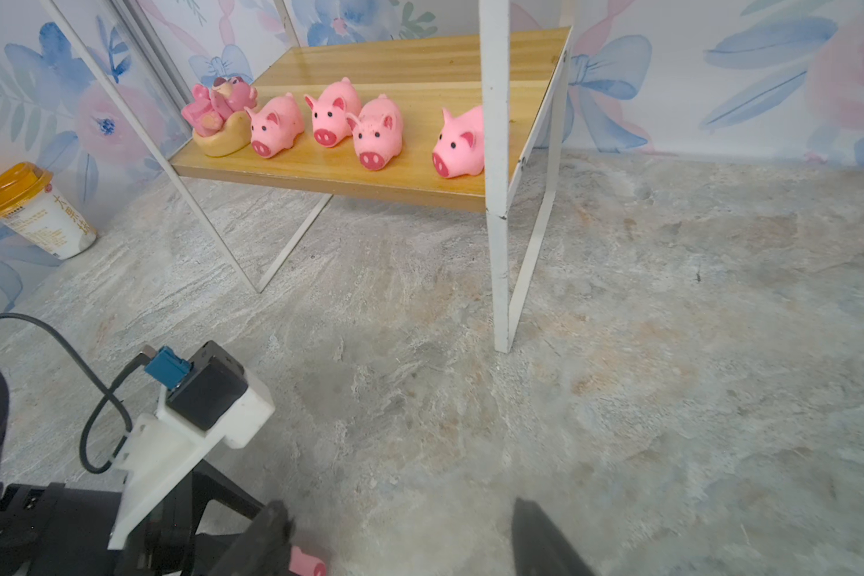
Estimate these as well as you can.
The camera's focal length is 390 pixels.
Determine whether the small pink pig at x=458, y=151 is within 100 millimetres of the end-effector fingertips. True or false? false
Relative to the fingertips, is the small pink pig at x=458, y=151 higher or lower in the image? higher
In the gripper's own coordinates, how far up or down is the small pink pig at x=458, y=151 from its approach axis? 61 millimetres up
